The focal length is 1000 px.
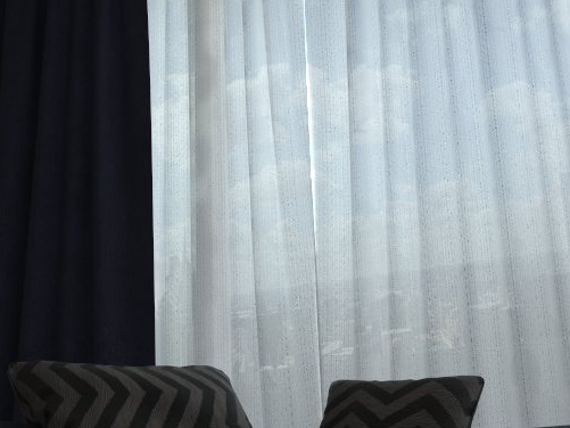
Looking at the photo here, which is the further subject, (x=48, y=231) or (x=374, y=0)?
(x=48, y=231)

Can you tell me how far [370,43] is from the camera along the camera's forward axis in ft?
11.4

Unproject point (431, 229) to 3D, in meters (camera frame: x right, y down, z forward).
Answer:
(0.47, 0.05, 3.17)

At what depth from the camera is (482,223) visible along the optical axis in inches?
125

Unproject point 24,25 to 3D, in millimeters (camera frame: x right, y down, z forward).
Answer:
(-1036, -754, 4080)

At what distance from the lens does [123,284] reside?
3.64m

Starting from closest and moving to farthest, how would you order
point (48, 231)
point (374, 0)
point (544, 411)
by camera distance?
point (544, 411) < point (374, 0) < point (48, 231)

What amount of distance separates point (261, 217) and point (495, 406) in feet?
3.33

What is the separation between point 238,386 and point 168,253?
0.56 meters

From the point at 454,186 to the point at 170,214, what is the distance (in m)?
1.07

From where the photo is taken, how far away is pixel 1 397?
12.3ft

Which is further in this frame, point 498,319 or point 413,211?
point 413,211

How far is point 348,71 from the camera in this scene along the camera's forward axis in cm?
340

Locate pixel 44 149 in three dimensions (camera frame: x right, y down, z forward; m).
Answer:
(-0.90, -0.25, 3.88)

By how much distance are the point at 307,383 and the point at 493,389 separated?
0.61 metres

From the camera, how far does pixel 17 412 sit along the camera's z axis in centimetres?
365

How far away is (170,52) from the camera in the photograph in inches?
151

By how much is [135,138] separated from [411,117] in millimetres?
1049

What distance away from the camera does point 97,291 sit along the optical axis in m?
3.64

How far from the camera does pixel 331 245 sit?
3360mm

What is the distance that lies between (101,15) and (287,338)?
4.82 ft

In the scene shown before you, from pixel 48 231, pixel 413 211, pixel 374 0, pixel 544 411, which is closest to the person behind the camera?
pixel 544 411

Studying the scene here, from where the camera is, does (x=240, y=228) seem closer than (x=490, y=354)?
No
